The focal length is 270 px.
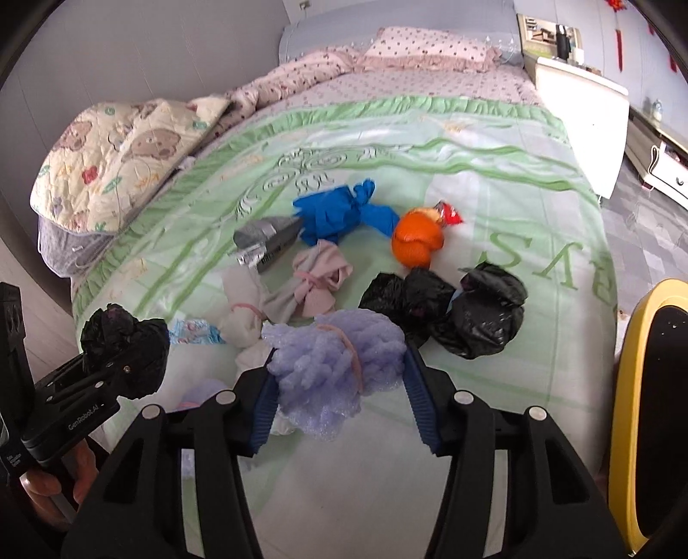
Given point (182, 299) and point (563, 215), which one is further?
point (182, 299)

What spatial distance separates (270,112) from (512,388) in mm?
1131

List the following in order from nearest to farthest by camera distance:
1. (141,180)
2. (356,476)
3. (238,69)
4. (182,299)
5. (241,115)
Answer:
1. (356,476)
2. (182,299)
3. (141,180)
4. (241,115)
5. (238,69)

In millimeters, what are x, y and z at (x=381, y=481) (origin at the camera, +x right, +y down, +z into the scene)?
(22, 126, 128)

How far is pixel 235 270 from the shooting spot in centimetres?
24.3

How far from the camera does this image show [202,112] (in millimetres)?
857

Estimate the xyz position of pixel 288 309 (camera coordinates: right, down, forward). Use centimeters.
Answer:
(-4.6, 2.5, 21.1)

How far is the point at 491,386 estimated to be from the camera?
14.7cm

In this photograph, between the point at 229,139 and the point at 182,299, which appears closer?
the point at 182,299

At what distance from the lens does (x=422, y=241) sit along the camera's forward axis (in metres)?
0.21

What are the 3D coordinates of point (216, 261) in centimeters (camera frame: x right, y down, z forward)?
(-17.0, -2.4, 32.1)

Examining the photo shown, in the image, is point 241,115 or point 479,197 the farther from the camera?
point 241,115

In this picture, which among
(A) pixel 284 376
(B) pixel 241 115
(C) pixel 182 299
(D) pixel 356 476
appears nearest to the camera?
(A) pixel 284 376

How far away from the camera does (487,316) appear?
5.58 inches

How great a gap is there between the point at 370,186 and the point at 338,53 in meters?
1.62

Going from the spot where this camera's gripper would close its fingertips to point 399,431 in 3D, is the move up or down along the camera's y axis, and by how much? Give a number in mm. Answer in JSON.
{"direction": "down", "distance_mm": 62}

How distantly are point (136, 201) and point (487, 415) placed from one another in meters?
0.90

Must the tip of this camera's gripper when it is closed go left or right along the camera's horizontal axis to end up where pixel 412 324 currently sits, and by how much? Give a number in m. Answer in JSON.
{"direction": "right", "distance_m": 0.046}

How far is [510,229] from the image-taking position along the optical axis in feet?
0.73

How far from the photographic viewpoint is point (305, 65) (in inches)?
49.73

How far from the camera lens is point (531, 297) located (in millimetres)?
175

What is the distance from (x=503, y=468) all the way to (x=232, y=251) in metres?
0.36

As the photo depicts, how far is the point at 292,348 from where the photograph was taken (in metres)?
0.11

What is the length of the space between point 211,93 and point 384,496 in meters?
2.30

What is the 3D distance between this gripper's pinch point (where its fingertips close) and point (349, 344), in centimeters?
2.0

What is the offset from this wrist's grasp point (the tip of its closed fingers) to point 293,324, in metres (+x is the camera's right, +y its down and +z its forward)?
(-0.046, 0.003, 0.093)

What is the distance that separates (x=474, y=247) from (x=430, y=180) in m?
0.13
